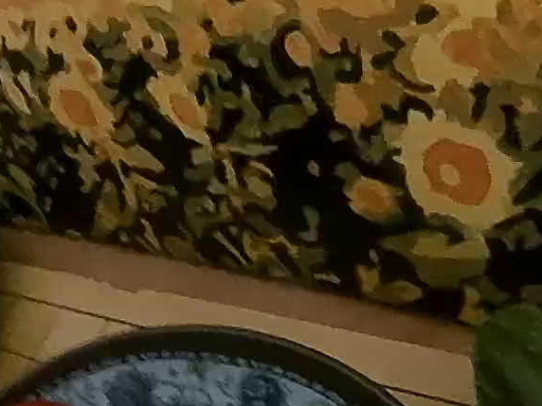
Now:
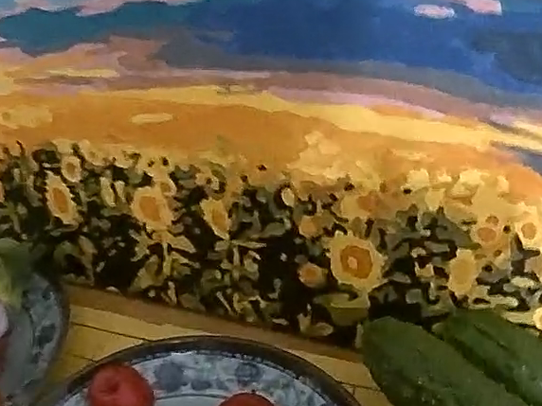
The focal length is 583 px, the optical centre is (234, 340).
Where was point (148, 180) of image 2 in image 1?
[58, 61]
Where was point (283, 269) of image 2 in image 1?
[318, 189]
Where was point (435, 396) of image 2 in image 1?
out of view
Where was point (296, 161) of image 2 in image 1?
out of view
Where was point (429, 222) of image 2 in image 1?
out of view
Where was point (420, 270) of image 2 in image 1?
out of view
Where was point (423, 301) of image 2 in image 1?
out of view
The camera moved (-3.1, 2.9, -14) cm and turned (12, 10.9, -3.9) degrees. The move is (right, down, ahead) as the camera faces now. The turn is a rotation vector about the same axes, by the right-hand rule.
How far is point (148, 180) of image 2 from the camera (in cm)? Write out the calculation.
In image 1: (58, 61)
Lens distortion: too large to triangulate
Estimated depth ≈ 29.1 cm
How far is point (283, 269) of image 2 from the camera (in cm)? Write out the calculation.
In image 1: (318, 189)
Lens distortion: small
Without the rotation = (318, 189) rotated by (-12, -10.9, 3.9) degrees = (211, 318)
Shift in x = 211 - 283 = -72 px
Pixels from centre = 211 - 234 = -23 px
Depth = (focal length × move right - pixels from centre × move ahead) / shift = (583 × (-3.1) - (-23) × (-14)) / (-72) = (-1807.3 - 322) / (-72) = -2129.3 / (-72) = 29.6 cm
